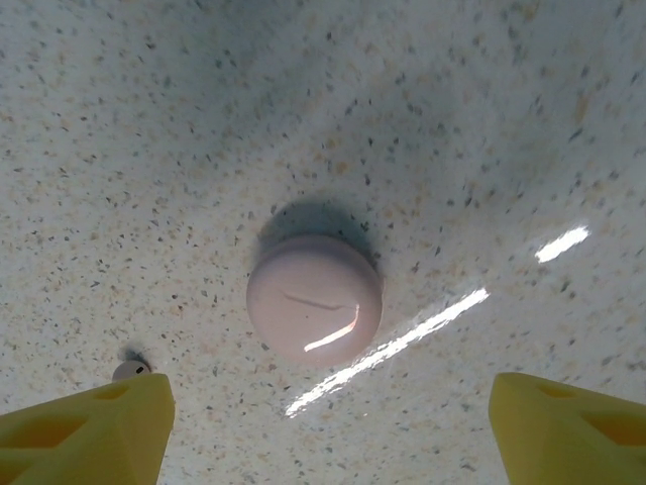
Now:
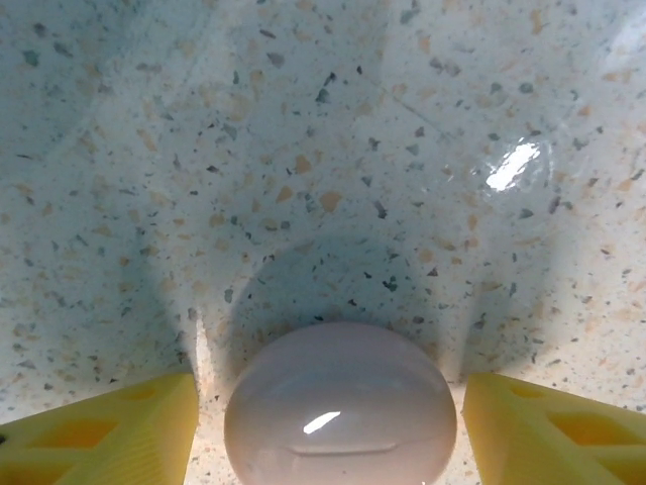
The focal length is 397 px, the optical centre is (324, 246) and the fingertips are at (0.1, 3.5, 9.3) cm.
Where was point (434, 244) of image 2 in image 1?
[394, 208]
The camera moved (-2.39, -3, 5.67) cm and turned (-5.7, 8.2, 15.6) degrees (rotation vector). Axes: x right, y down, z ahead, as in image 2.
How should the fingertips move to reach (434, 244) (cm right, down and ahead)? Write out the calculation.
Match in image 1: (394, 208)
Lens distortion: small
With the camera's turn undone = (394, 208) rotated by (5.7, -8.2, -15.6) degrees = (320, 159)
Parallax in x = 320 - 434 = -114 px
Pixels from centre = 320 - 324 = -4 px
Depth = (focal length * move right - pixels from centre * move ahead) / parallax = (397 * (-2.39) - (-4) * 5.67) / (-114) = (-948.83 - (-22.68)) / (-114) = -926.15 / (-114) = 8.1 cm
Right of the camera = (x - centre x) * depth / focal length = (434 - 324) * 8.1 / 397 = 2.2 cm
Down from the camera = (y - centre y) * depth / focal length = (244 - 246) * 8.1 / 397 = 0.0 cm
Offset = (right, down, depth) - fingertips = (2.2, 0.0, 8.1) - (0.1, 3.5, 9.3) = (2.1, -3.5, -1.2) cm
Between the fingers? no
